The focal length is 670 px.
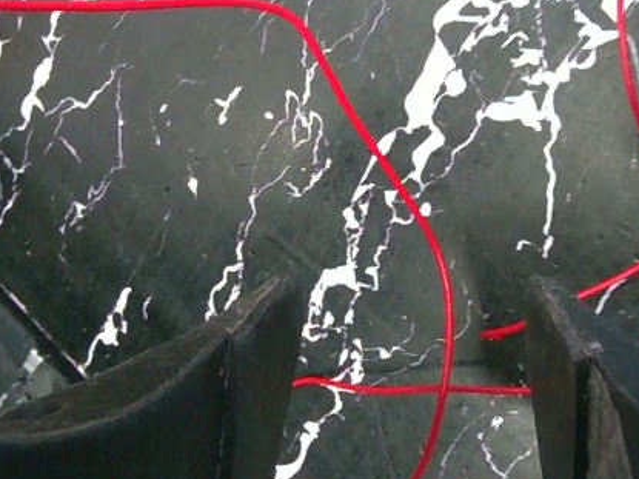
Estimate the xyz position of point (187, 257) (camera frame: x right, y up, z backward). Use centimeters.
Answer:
(-5.0, -0.7, -27.6)

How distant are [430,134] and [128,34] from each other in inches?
5.59

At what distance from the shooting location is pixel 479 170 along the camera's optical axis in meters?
0.213

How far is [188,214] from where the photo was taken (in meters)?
0.275

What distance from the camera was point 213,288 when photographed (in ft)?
0.884

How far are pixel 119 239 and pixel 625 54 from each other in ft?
0.689

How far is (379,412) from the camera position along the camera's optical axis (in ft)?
0.766

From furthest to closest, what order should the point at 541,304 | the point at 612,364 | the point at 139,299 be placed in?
the point at 139,299, the point at 541,304, the point at 612,364

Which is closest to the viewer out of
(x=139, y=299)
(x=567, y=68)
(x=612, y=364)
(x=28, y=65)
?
(x=612, y=364)

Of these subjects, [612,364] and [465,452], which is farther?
[465,452]

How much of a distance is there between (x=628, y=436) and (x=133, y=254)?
24.8 cm

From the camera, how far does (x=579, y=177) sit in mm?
196

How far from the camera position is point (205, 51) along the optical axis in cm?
27.0

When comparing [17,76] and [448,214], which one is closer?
[448,214]

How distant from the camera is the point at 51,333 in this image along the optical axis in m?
0.314

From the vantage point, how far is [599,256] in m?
0.194

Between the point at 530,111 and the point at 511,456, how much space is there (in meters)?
0.111

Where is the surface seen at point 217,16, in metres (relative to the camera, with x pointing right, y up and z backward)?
(-0.038, 0.087, -0.267)

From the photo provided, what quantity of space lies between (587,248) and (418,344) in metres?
0.066

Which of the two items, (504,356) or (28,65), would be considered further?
(28,65)

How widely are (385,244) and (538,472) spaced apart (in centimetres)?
8.9

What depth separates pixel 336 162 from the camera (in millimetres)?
241

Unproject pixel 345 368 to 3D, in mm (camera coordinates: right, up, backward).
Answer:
(10, -45, -240)
